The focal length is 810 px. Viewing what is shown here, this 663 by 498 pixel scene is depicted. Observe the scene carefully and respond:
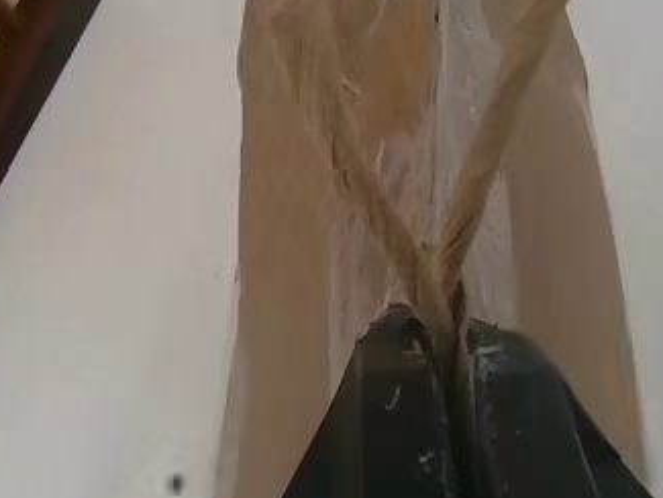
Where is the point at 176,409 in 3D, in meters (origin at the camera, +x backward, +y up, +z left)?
(-0.255, -0.051, 0.049)

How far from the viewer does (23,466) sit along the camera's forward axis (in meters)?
0.260

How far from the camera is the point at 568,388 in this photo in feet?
0.243

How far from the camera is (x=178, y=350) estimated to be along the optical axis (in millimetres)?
266

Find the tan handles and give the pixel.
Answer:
(523, 21)

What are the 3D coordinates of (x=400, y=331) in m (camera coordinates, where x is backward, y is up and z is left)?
(-0.081, -0.008, -0.007)

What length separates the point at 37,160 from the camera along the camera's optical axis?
331 mm

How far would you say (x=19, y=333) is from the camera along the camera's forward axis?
289 millimetres

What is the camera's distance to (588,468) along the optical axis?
64 mm

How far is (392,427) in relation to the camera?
0.068m

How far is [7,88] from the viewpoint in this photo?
1.087 ft
